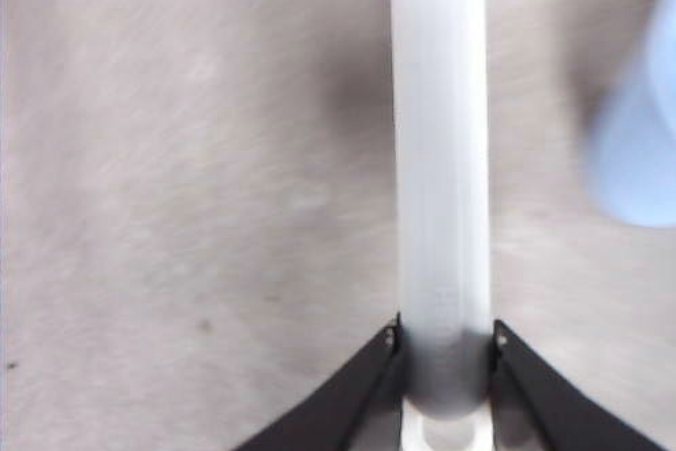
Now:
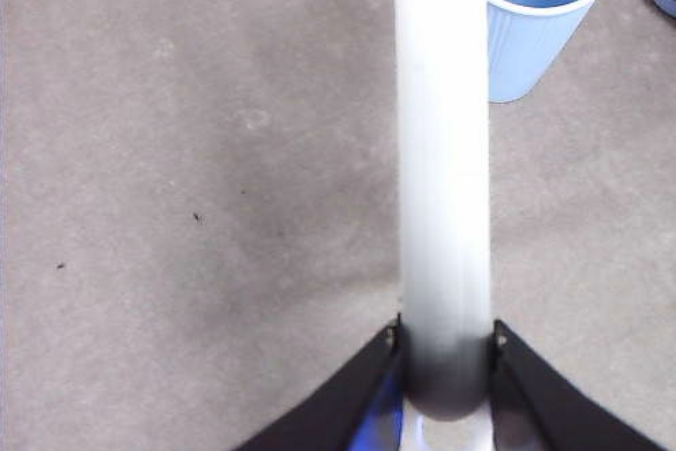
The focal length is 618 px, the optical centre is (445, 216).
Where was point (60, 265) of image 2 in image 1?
[15, 364]
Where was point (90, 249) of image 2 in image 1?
[57, 348]
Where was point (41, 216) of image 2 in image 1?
[1, 288]
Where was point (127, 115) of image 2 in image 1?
[137, 160]
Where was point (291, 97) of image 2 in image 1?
[359, 172]
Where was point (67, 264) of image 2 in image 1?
[24, 364]
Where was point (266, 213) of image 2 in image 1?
[299, 337]
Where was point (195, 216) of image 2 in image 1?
[204, 324]
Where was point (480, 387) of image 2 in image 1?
moved
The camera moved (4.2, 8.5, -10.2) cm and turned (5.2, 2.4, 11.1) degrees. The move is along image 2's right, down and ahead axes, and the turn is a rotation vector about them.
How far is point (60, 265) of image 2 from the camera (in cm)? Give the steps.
In image 1: (15, 364)
Lens distortion: small
With the camera's turn undone = (15, 364) rotated by (-5.2, -2.4, -11.1) degrees = (5, 519)
Disparity in y = 519 - 265 = 254 px
Pixels from centre = 519 - 216 = 303 px
Depth = (focal length × move down - pixels from centre × move ahead) / disparity = (618 × 8.5 - 303 × (-10.2)) / 254 = (5253 - (-3090.6)) / 254 = 8343.6 / 254 = 32.8 cm
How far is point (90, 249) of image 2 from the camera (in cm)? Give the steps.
In image 1: (57, 348)
Lens distortion: small
With the camera's turn undone = (57, 348) rotated by (-5.2, -2.4, -11.1) degrees = (48, 492)
Disparity in y = 492 - 249 = 243 px
Pixels from centre = 492 - 216 = 276 px
Depth = (focal length × move down - pixels from centre × move ahead) / disparity = (618 × 8.5 - 276 × (-10.2)) / 243 = (5253 - (-2815.2)) / 243 = 8068.2 / 243 = 33.2 cm
